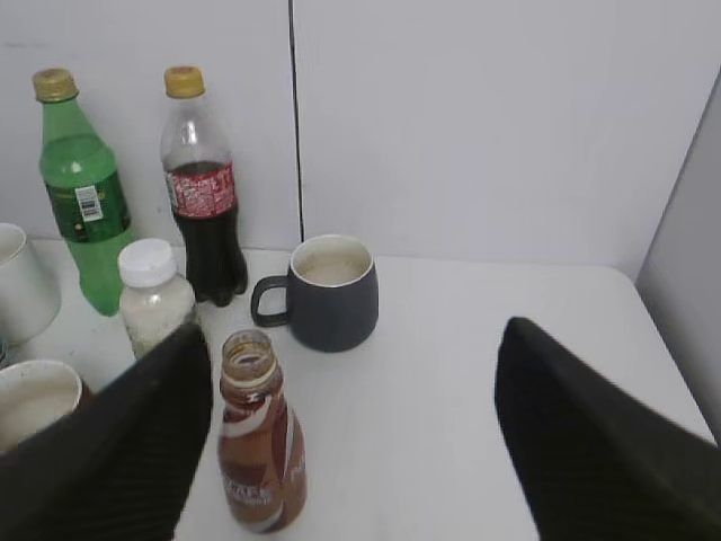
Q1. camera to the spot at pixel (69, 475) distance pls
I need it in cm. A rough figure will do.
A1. 7

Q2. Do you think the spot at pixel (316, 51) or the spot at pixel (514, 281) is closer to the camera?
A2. spot at pixel (316, 51)

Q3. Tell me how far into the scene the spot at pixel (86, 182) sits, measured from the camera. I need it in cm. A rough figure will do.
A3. 47

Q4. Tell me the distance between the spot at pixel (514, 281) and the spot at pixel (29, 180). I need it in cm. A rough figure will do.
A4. 54

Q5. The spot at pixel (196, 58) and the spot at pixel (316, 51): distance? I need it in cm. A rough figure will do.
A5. 11

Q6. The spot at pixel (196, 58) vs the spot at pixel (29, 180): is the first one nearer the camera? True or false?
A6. true

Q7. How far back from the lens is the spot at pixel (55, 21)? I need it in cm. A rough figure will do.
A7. 51

